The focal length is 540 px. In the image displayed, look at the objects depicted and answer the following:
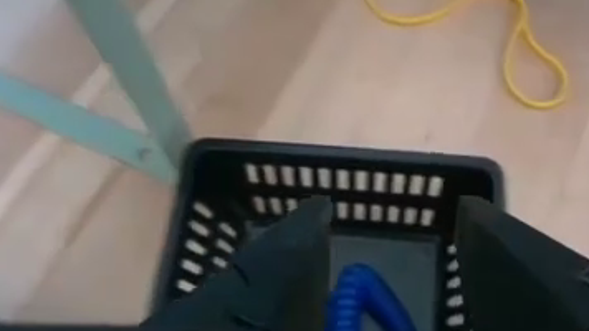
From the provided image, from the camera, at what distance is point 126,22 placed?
15.5 centimetres

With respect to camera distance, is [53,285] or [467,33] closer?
[53,285]

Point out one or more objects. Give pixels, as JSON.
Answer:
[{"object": "black mesh tray", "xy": [338, 179]}]

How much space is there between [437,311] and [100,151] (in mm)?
168

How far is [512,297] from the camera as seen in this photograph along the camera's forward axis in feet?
0.254

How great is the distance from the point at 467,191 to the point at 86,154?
0.575 feet

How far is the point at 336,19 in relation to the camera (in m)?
0.279

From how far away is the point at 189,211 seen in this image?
0.627 ft

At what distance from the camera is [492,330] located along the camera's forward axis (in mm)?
85

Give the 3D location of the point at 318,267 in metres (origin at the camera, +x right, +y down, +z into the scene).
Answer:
(0.004, 0.015, 0.083)

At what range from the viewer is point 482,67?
25.9 cm

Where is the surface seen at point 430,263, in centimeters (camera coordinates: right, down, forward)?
(5.7, 4.1, 22.2)

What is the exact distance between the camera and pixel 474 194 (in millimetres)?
191

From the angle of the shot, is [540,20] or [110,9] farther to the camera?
[540,20]

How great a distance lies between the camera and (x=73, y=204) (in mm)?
252

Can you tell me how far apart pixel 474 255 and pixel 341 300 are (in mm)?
113

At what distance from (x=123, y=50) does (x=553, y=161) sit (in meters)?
0.188
